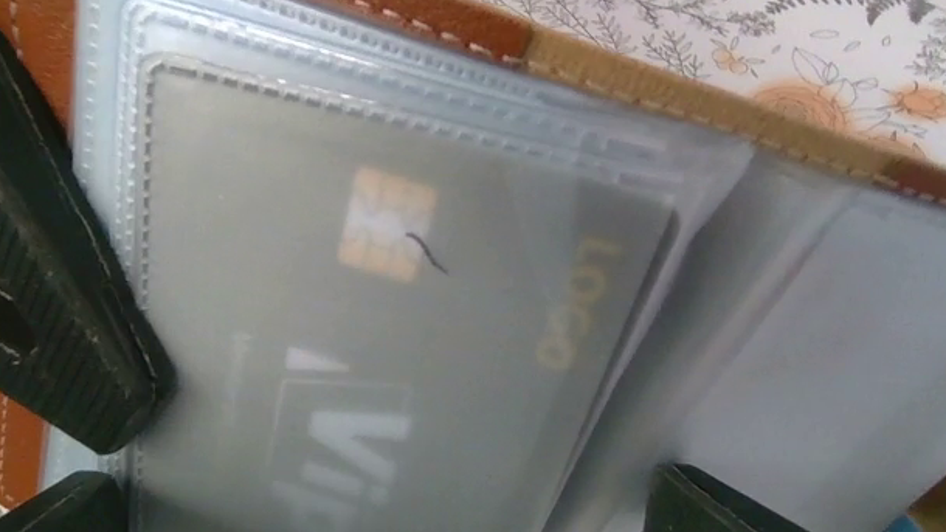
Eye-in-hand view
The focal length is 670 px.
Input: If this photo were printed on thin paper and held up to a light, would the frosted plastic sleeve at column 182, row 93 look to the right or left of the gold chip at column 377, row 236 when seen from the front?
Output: left
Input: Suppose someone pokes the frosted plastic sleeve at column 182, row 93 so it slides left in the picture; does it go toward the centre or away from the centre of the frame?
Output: away from the centre
